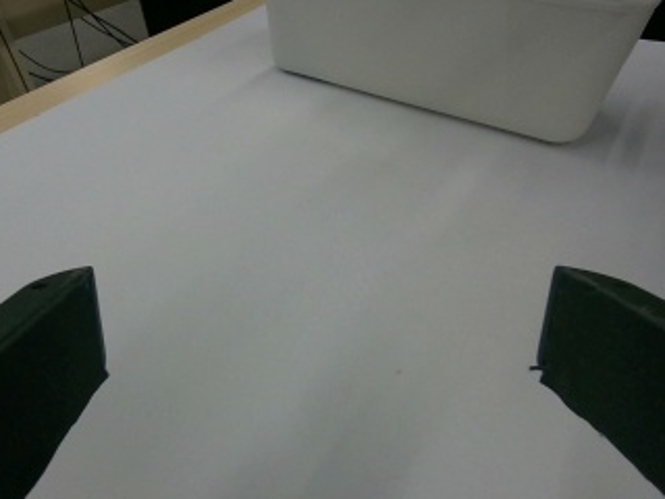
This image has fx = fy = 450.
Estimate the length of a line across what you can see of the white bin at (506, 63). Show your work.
Real span ≈ 24.2 cm
Edge pixels: (294, 70), (618, 70)
Apparent span = 618 − 294 = 324 px
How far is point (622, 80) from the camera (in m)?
0.391
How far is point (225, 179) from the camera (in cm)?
31.1
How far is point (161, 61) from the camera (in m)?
0.456
